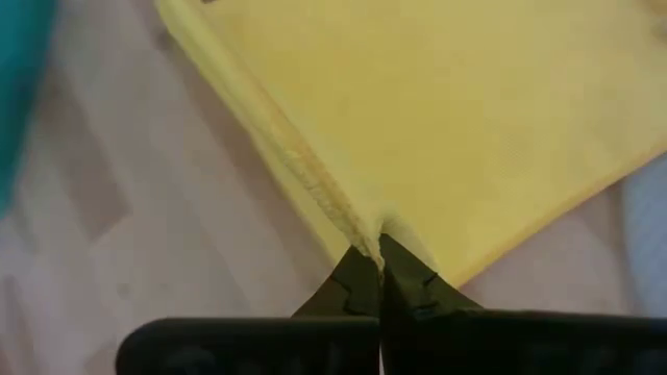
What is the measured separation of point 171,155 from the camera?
10.48 inches

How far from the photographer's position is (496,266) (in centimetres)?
19.5

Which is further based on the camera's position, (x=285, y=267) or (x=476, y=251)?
(x=285, y=267)

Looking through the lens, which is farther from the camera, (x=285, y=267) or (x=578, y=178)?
(x=285, y=267)

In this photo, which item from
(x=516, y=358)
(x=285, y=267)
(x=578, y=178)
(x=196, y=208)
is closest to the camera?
(x=516, y=358)

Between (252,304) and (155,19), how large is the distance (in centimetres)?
26.5

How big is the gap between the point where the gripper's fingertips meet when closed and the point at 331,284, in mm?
40

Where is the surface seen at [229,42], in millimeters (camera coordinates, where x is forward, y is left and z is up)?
(226, 70, 99)

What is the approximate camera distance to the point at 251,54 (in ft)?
0.73

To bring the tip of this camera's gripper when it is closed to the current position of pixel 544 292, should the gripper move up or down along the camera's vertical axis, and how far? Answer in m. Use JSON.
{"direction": "down", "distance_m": 0.039}

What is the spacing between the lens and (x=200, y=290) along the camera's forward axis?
236mm

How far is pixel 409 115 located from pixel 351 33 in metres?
0.07

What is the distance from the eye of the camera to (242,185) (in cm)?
24.6

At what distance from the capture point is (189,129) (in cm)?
26.8

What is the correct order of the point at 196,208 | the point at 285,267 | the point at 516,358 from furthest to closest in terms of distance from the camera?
the point at 196,208 → the point at 285,267 → the point at 516,358

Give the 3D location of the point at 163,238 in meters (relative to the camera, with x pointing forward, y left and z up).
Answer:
(0.252, 0.128, -0.036)

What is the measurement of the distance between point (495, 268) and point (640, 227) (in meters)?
0.07

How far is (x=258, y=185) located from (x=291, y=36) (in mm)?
103

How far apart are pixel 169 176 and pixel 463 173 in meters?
0.21

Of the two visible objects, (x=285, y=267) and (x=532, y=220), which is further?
(x=285, y=267)

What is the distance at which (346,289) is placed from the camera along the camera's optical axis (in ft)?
0.23

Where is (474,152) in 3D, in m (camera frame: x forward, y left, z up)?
(0.197, -0.082, 0.022)

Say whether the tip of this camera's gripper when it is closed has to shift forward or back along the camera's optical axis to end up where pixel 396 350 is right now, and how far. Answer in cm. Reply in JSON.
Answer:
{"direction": "back", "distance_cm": 3.5}

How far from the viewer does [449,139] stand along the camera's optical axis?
20.0 cm

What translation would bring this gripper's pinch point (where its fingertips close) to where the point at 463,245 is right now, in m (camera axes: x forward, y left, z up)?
(0.080, -0.062, -0.013)

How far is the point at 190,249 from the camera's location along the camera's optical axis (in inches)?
9.64

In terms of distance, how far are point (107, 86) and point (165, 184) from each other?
118 mm
